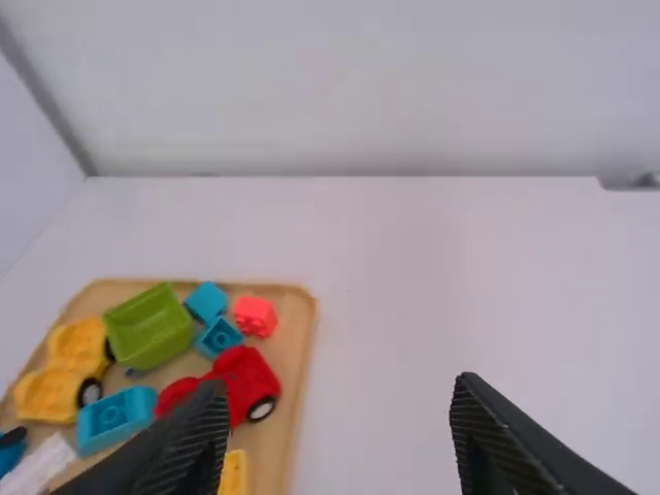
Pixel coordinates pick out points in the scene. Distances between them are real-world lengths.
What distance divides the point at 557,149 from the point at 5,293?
68.5cm

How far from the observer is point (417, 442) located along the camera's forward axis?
308 millimetres

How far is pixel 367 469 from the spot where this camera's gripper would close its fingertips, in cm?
24.2

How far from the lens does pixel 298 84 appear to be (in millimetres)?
488

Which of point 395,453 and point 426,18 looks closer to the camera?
point 395,453

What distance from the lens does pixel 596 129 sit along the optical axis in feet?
1.595

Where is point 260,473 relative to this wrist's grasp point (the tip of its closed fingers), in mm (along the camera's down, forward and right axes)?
(132, 205, -59)

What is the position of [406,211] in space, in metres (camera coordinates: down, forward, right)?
(-0.048, 0.489, 0.082)

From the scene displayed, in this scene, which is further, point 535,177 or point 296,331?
point 535,177

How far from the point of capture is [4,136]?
46.9cm

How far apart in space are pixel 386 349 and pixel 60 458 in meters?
0.275

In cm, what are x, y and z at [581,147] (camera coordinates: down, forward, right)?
(-13.1, 50.4, 30.6)

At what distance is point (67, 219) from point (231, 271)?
0.272 metres

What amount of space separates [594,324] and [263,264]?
1.090 feet

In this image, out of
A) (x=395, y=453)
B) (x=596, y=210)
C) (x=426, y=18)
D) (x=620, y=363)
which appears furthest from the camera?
(x=596, y=210)

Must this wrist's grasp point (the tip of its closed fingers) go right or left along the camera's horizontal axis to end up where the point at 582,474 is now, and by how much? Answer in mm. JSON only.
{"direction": "right", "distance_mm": 32}

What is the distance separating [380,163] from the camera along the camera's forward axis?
555 mm

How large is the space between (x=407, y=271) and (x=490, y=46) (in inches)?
10.25

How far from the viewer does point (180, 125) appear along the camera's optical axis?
54.7cm

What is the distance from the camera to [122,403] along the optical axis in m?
0.330

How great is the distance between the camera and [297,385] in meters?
0.344

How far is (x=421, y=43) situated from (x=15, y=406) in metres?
0.521

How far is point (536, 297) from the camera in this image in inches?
15.29

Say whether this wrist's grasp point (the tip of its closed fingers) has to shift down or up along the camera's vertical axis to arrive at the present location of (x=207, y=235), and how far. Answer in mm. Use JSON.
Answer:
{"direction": "up", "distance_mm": 54}

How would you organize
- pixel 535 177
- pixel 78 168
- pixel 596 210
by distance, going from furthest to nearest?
pixel 78 168, pixel 535 177, pixel 596 210

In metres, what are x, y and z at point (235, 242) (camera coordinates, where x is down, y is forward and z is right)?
(-0.010, 0.479, -0.123)
